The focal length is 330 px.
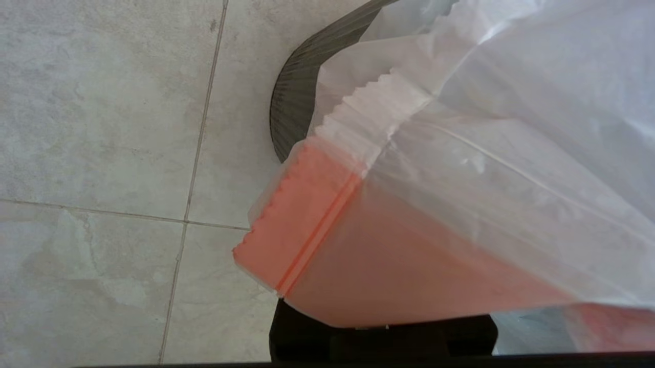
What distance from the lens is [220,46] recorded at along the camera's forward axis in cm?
30.9

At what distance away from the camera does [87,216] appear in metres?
0.317

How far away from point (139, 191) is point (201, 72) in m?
0.130

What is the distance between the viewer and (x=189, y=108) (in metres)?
0.317

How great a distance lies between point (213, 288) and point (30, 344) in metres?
0.182

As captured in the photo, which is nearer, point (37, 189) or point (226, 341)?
point (37, 189)

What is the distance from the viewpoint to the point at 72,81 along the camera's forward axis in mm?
281

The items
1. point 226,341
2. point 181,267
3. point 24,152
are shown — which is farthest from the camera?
point 226,341

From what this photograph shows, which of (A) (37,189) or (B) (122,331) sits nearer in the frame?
(A) (37,189)

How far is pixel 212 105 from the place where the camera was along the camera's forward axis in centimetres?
32.2

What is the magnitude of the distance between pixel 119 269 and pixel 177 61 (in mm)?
218

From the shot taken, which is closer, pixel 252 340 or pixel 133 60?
pixel 133 60

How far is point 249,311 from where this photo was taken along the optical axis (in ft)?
1.319

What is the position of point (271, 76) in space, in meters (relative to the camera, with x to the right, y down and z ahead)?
(-0.055, -0.110, 0.332)

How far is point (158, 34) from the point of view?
11.45 inches

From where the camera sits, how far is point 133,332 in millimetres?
365

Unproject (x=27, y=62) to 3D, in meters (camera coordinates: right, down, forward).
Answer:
(-0.243, -0.101, 0.269)

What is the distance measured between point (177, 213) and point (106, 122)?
0.106 meters

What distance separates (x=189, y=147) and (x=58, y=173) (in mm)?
114

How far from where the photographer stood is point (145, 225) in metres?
0.335

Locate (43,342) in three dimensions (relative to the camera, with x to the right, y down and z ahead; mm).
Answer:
(-292, 161, 340)

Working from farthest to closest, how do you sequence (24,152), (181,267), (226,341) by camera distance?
(226,341) → (181,267) → (24,152)

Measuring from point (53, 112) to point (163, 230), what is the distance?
0.460 ft
